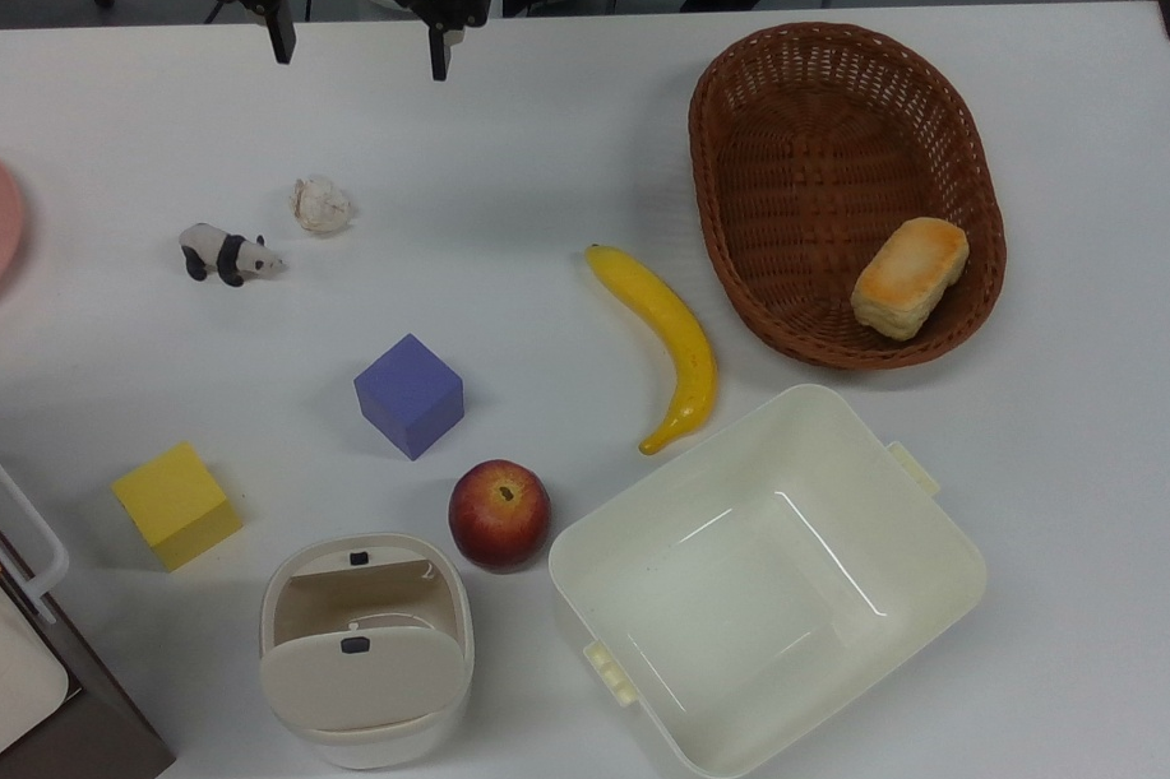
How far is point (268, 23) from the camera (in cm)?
63.6
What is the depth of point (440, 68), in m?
0.648
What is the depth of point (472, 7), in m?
0.602
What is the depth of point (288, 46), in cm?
66.1
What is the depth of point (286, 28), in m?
0.654
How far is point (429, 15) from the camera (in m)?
0.611
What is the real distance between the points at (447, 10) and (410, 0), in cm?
2.5
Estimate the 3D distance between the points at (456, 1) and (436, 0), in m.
0.015
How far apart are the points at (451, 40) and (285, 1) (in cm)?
9.9
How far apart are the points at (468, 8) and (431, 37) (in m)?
0.034
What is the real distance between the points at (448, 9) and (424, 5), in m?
0.014
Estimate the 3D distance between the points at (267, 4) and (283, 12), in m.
0.026
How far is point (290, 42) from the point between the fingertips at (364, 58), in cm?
4.4
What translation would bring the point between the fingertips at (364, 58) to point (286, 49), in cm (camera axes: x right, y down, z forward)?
-4.4, -0.3, -0.6
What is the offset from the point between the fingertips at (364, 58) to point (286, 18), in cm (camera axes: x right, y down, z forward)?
-4.3, -1.8, -1.3
